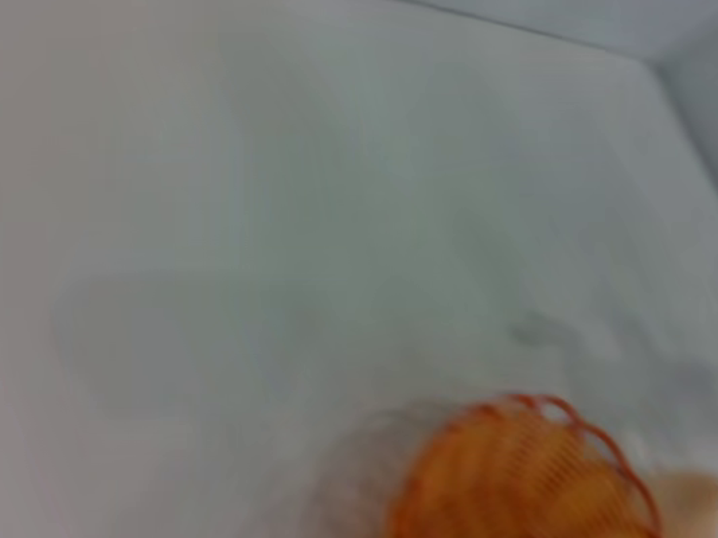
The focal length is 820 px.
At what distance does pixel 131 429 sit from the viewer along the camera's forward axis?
0.907 feet

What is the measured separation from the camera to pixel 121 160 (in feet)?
1.066

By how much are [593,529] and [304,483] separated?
14.7 centimetres

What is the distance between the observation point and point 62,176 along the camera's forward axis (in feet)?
0.992

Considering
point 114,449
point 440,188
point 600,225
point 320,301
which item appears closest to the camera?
point 114,449

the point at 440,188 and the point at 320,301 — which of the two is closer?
the point at 320,301

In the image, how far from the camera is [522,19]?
2.139 ft

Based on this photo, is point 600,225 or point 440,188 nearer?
point 440,188

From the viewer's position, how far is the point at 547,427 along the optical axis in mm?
364

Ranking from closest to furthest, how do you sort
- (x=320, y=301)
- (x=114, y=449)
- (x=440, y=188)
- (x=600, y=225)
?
(x=114, y=449) < (x=320, y=301) < (x=440, y=188) < (x=600, y=225)

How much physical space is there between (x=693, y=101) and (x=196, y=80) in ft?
2.096

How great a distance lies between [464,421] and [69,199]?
172 millimetres

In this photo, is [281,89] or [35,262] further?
[281,89]

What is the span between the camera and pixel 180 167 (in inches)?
13.56

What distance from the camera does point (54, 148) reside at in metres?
0.305

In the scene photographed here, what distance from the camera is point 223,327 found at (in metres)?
0.324

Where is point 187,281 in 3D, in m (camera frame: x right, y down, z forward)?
(-0.068, 0.005, 0.321)

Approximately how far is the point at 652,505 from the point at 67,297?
0.904 feet

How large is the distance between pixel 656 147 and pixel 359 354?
50.3cm

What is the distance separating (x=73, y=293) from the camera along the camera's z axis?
284 mm

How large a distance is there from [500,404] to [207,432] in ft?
0.416

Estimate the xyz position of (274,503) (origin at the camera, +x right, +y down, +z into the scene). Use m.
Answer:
(-0.031, 0.088, 0.303)

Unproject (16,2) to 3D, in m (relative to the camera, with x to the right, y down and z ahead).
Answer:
(-0.133, -0.104, 0.322)
